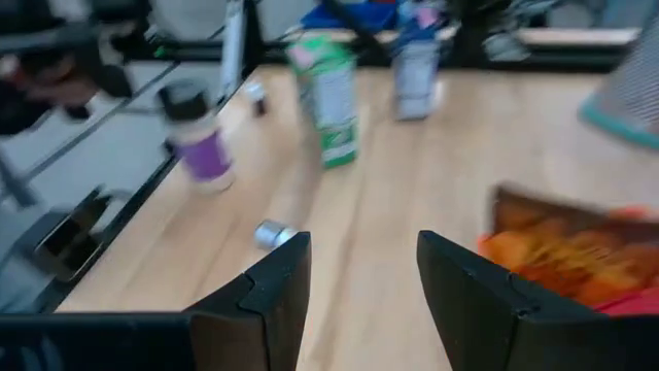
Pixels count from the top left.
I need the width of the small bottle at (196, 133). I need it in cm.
4.6 cm
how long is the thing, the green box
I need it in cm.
13.4 cm
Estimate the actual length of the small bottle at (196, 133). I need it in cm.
11.4 cm
